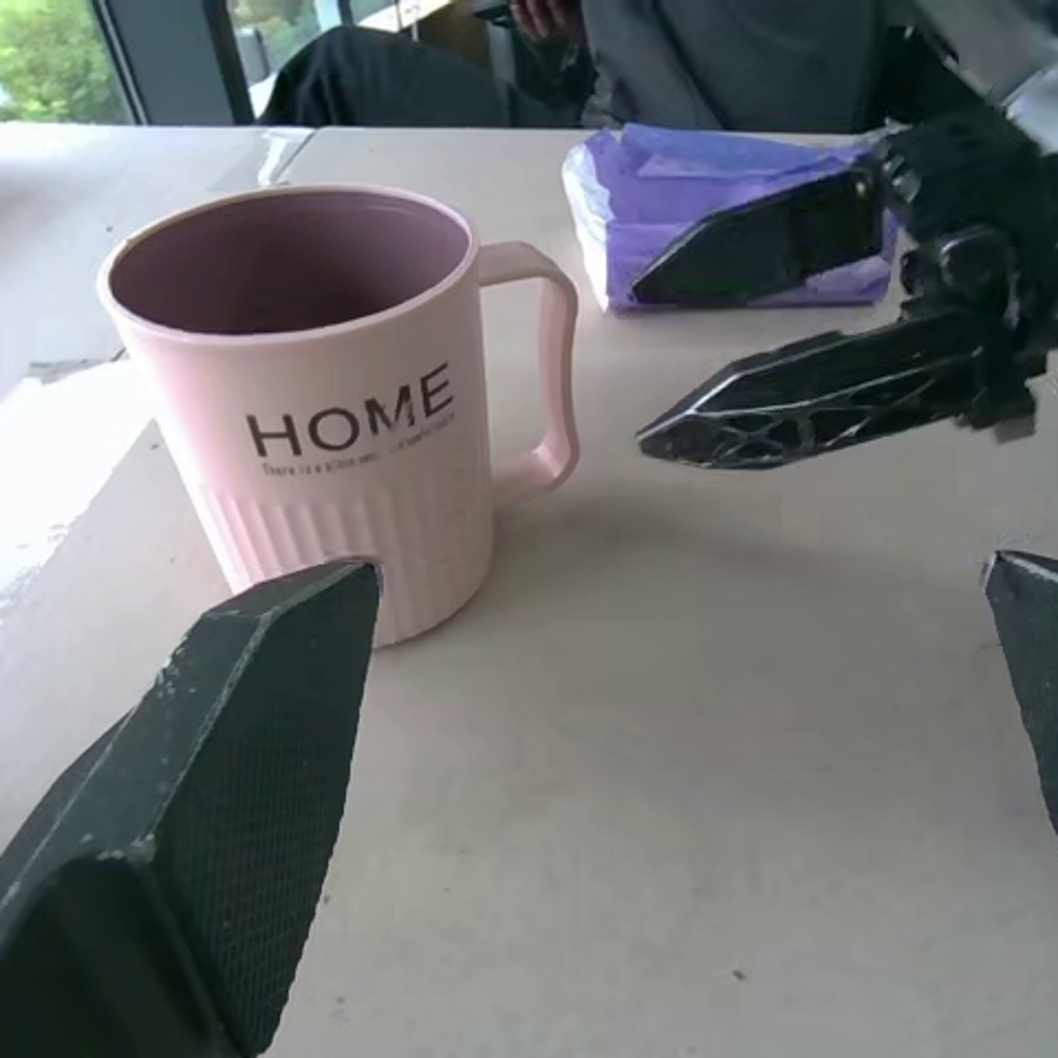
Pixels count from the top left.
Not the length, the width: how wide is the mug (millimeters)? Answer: 101 mm.
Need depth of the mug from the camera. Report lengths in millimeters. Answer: 172 mm.
